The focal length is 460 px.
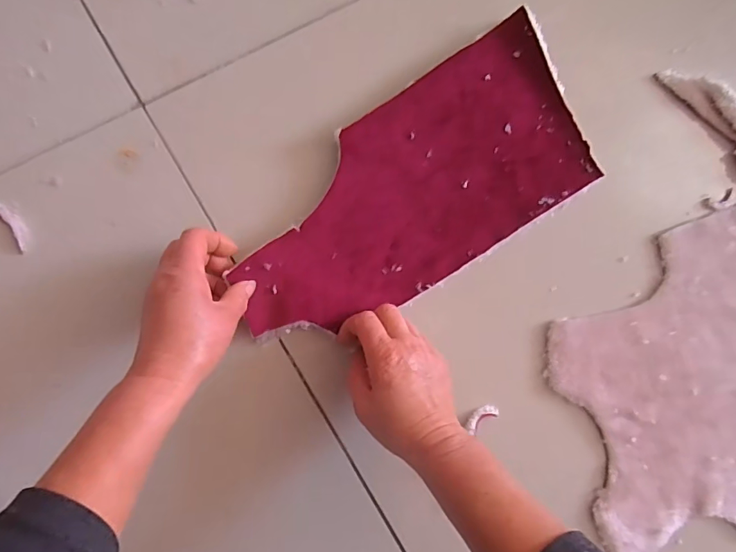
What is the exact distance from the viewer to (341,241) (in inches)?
15.49

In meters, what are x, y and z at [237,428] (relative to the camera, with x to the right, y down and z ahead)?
(-0.118, 0.138, 0.416)

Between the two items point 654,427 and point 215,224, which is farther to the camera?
point 654,427

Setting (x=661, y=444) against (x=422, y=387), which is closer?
(x=422, y=387)

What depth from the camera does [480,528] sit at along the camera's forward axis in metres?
0.29

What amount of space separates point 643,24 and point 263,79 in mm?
368

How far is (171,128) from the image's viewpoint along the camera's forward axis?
385mm

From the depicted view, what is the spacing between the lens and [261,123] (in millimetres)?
397

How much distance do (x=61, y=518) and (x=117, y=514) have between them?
3.1cm

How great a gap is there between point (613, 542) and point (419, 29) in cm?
50.6

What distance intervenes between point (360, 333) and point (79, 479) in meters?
0.20

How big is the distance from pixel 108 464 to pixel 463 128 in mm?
357

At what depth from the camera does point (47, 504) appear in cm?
22.9

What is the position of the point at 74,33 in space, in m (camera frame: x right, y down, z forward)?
(-0.241, -0.199, 0.370)

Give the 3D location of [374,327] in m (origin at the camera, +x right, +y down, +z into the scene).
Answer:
(0.005, 0.041, 0.364)

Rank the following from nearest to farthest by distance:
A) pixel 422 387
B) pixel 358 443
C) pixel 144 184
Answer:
pixel 422 387
pixel 144 184
pixel 358 443

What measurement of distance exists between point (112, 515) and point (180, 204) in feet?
0.78

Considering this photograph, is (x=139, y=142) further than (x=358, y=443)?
No

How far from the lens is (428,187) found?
0.40m

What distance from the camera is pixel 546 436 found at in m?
0.44

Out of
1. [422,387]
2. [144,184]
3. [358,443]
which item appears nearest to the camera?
[422,387]

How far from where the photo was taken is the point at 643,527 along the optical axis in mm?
443

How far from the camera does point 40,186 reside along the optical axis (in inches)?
14.53
